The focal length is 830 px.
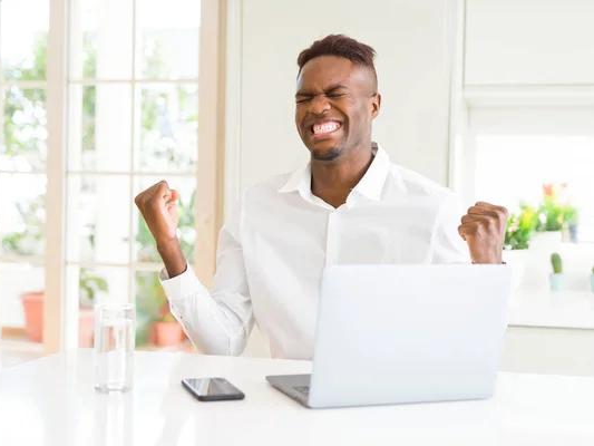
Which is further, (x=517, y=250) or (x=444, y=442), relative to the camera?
(x=517, y=250)

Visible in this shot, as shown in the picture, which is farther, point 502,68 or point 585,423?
point 502,68

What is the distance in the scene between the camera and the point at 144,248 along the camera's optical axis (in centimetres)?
380

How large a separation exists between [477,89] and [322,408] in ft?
6.25

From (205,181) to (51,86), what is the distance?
81cm

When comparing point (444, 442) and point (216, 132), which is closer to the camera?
point (444, 442)

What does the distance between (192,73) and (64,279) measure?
148 centimetres

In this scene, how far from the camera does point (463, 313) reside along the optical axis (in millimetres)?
1317

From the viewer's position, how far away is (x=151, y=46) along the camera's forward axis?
3.84m

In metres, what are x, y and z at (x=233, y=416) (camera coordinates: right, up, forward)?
(-0.09, -0.28, 1.21)

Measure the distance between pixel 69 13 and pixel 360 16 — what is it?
4.10 ft

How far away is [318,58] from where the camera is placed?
2.17 metres

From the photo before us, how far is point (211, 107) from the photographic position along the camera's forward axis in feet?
10.4

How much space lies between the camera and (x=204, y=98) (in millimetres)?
3162

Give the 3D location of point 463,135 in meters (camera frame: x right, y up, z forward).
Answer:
(0.64, 0.34, 3.21)

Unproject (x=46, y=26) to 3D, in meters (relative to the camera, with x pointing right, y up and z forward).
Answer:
(-1.09, 0.85, 3.62)

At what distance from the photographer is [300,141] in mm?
3014

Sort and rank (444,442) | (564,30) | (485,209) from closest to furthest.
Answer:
(444,442), (485,209), (564,30)

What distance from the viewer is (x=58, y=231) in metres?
3.43

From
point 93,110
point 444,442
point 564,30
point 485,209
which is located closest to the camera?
point 444,442

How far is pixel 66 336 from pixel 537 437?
2.66m

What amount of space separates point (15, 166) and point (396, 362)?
9.11 feet

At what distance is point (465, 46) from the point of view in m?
2.91
